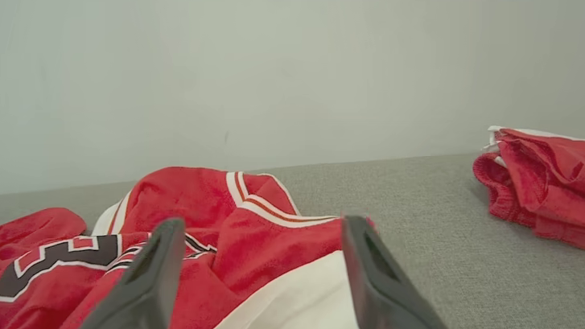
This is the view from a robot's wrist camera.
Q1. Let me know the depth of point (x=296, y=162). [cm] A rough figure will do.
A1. 65 centimeters

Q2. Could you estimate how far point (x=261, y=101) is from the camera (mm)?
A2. 615 millimeters

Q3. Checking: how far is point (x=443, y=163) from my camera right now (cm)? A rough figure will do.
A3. 45 centimeters

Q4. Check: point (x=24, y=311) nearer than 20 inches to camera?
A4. yes

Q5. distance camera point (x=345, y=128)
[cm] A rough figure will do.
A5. 62 centimeters

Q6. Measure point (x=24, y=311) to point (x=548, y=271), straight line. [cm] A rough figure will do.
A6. 33 centimeters

